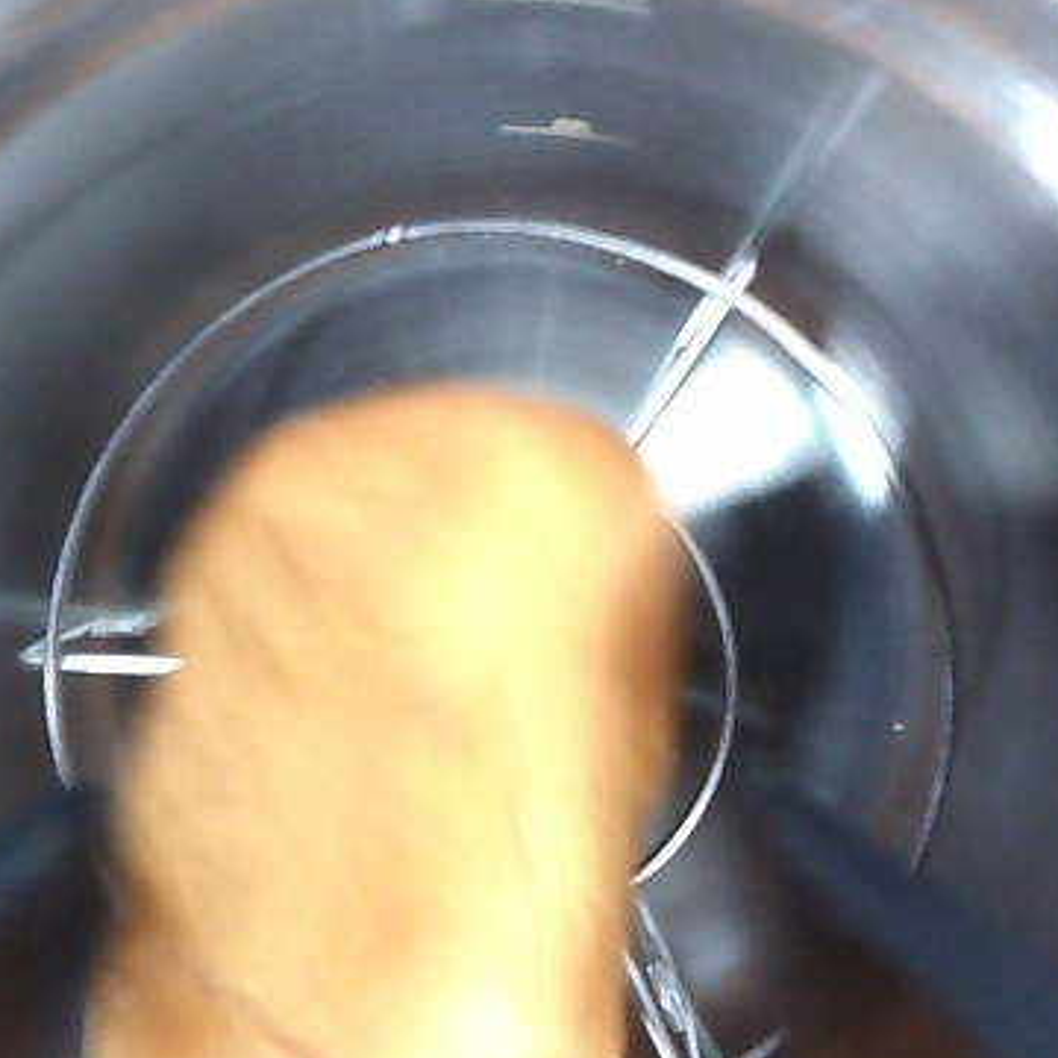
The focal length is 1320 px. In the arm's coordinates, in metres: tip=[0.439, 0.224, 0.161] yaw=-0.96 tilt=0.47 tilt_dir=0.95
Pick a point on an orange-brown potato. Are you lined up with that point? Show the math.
Orange-brown potato: at (392, 777)
Where the gripper would land: (425, 822)
Gap right in the picture ≈ 0.000 m
Gap up in the picture ≈ 0.006 m
Picture right, in the arm's axes = (cos(yaw), sin(yaw)) = (cos(-0.96), sin(-0.96)) = (0.574, -0.819)
Picture up, in the arm's axes = (-sin(yaw), cos(yaw)) = (0.819, 0.574)
Move = gap right · picture right + gap up · picture up = 0.000 · (0.574, -0.819) + 0.006 · (0.819, 0.574) = (0.005, 0.003) m
New position = tip + move = (0.439, 0.224) + (0.005, 0.003) = (0.444, 0.227) m
Distance to move = √(0.005² + 0.003²) = 0.006 m
Lined up (within 0.02 m)? 0.006 < 0.02, so yes
